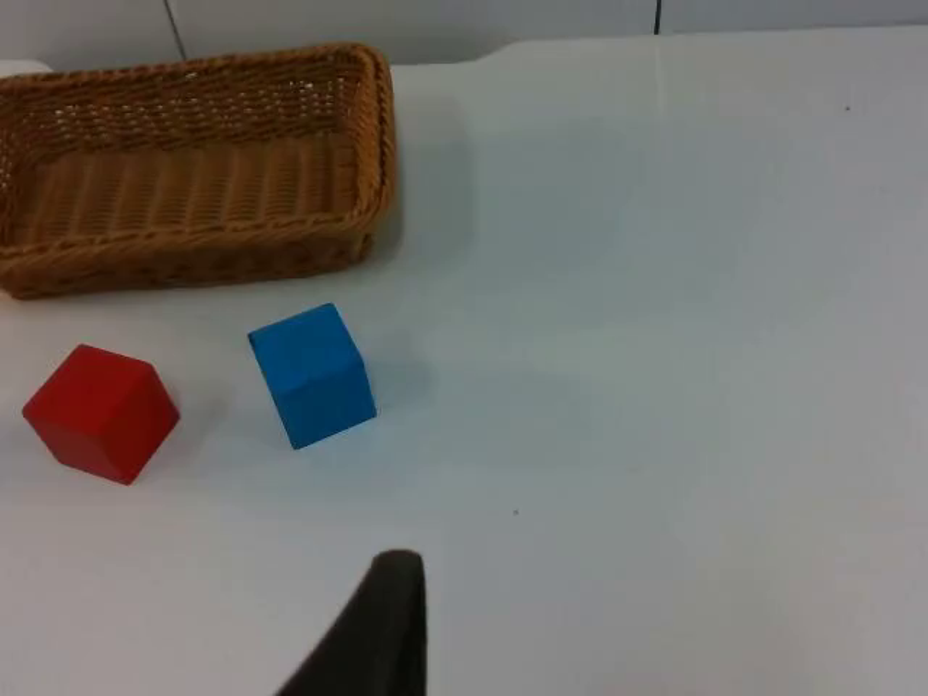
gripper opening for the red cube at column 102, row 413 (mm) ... 66
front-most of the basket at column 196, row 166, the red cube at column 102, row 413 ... red cube
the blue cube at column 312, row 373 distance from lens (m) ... 0.46
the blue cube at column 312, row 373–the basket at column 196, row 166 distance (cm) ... 26
